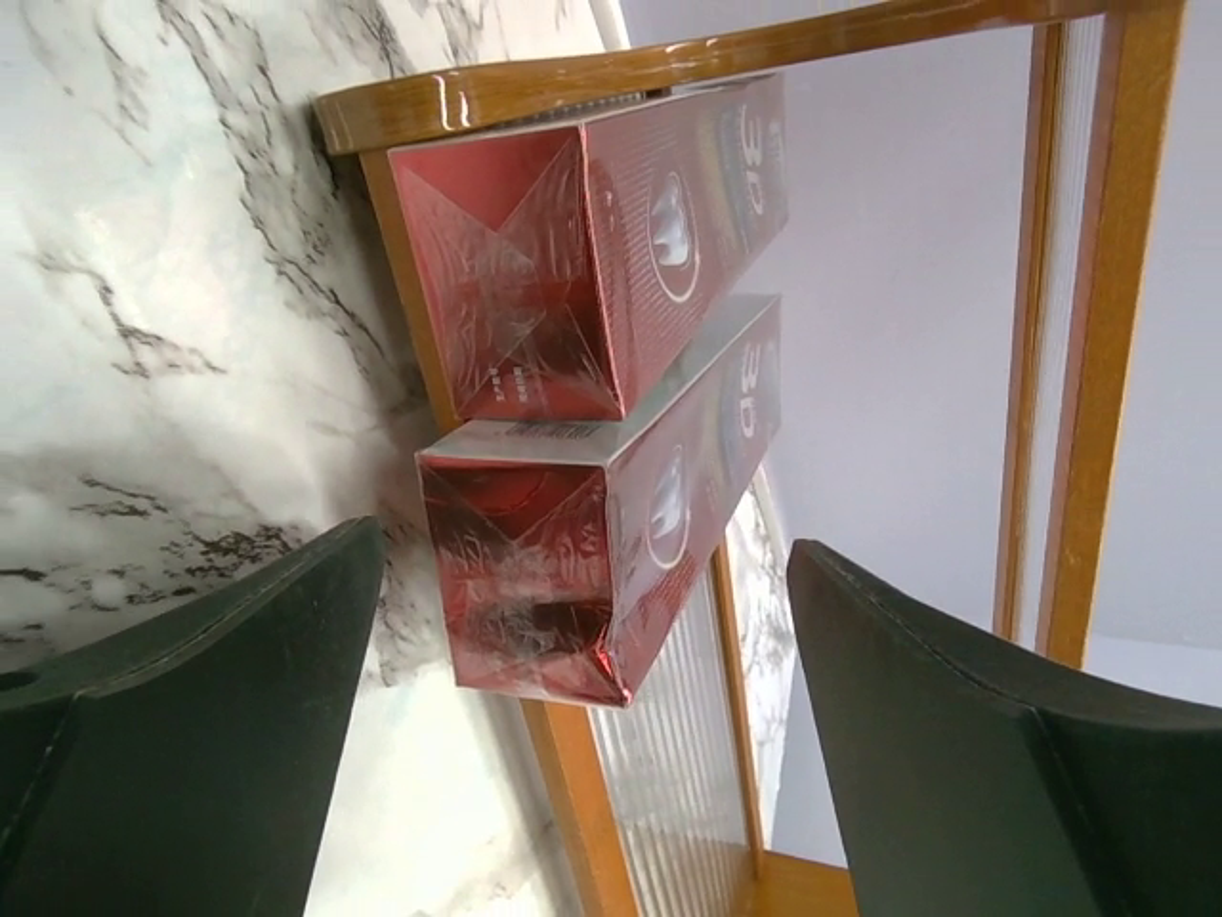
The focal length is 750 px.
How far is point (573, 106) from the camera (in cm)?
18.1
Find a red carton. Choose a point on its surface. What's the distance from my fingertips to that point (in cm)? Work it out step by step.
Where the fingertips would meet: pixel (584, 562), depth ≈ 14.9 cm
Red carton: pixel (579, 243), depth ≈ 13.5 cm
Ahead = object depth - fingertip depth = 13.5 - 14.9 = -1.4 cm
Right of the fingertips ≈ 0.0 cm
Down from the fingertips ≈ -5.9 cm
Total distance = sqrt(ahead^2 + right^2 + down^2) = sqrt((-1.4)^2 + 0.0^2 + (-5.9)^2) = 6.1 cm
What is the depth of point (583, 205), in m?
0.131
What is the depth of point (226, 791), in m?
0.089
